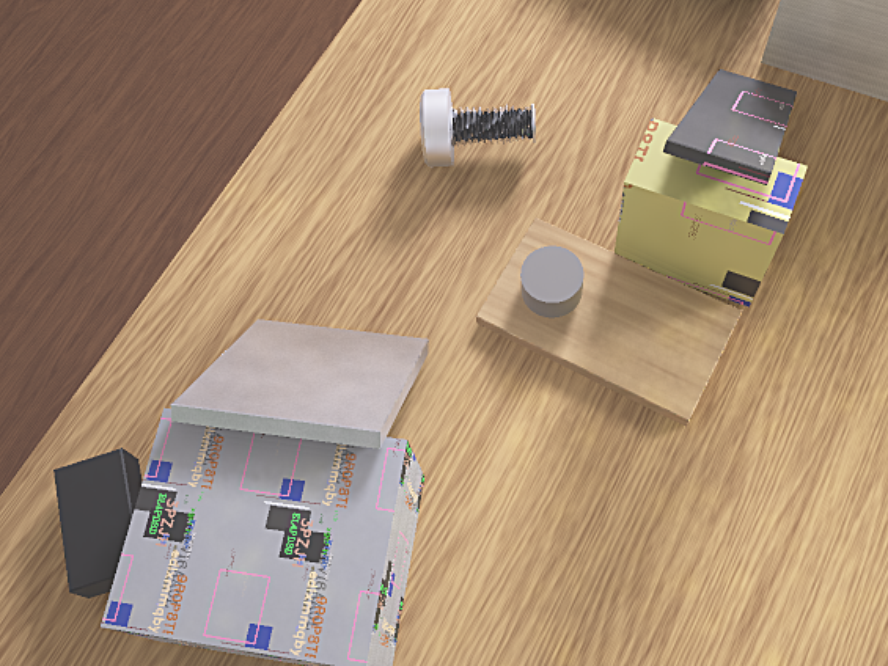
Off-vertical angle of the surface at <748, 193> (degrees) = 90
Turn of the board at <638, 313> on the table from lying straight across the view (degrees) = 30
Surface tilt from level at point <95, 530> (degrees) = 0
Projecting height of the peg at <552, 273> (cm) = 1.7
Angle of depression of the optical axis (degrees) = 67
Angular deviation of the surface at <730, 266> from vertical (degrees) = 0
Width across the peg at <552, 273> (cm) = 2.8
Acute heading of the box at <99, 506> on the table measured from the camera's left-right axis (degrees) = 73
